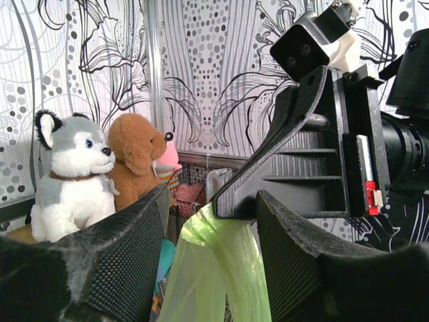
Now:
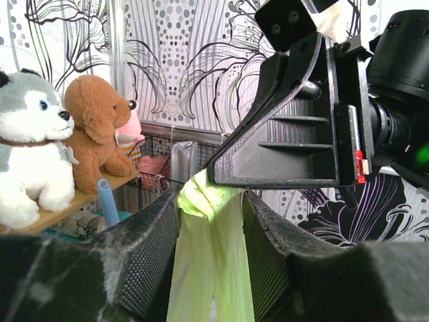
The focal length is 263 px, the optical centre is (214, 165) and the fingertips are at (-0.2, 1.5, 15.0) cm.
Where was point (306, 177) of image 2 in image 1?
[317, 209]
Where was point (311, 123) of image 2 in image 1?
[319, 154]
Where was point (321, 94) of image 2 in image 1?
[329, 125]
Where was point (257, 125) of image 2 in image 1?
[260, 160]
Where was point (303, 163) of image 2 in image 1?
[313, 194]
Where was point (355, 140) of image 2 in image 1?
[365, 171]
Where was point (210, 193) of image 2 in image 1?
[214, 225]
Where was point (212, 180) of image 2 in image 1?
[216, 214]
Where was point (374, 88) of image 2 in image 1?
[402, 110]
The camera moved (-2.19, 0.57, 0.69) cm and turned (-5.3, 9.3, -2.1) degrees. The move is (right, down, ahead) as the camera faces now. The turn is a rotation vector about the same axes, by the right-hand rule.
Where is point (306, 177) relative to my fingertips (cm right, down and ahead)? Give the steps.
Same point in image 1: (317, 209)
Lens distortion: small
Corrected for the turn = (317, 209) rotated by (5.3, -9.3, 2.1) degrees = (268, 186)
Disparity in x = 268 - 306 = -38 px
Pixels from centre = 268 - 214 = 54 px
Depth = (focal length · move right - pixels from centre · move ahead) / disparity = (263 · (-2.19) - 54 · 0.69) / (-38) = (-575.97 - 37.26) / (-38) = -613.23 / (-38) = 16.1 cm
Right of the camera = (x - centre x) · depth / focal length = (306 - 214) · 16.1 / 263 = 5.6 cm
Down from the camera = (y - centre y) · depth / focal length = (177 - 165) · 16.1 / 263 = 0.7 cm
Offset = (right, down, depth) - fingertips = (5.6, 0.7, 16.1) - (-0.2, 1.5, 15.0) = (5.8, -0.8, 1.1) cm
Is that point where the fingertips would close? no
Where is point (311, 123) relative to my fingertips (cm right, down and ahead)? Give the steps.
Same point in image 1: (319, 154)
Lens distortion: small
Corrected for the turn = (319, 154) rotated by (5.3, -9.3, 2.1) degrees = (273, 134)
Disparity in x = 273 - 311 = -38 px
Pixels from centre = 273 - 214 = 59 px
Depth = (focal length · move right - pixels from centre · move ahead) / disparity = (263 · (-2.19) - 59 · 0.69) / (-38) = (-575.97 - 40.71) / (-38) = -616.68 / (-38) = 16.2 cm
Right of the camera = (x - centre x) · depth / focal length = (311 - 214) · 16.2 / 263 = 6.0 cm
Down from the camera = (y - centre y) · depth / focal length = (123 - 165) · 16.2 / 263 = -2.6 cm
Offset = (right, down, depth) - fingertips = (6.0, -2.6, 16.2) - (-0.2, 1.5, 15.0) = (6.2, -4.1, 1.2) cm
Is that point where the fingertips would close? no
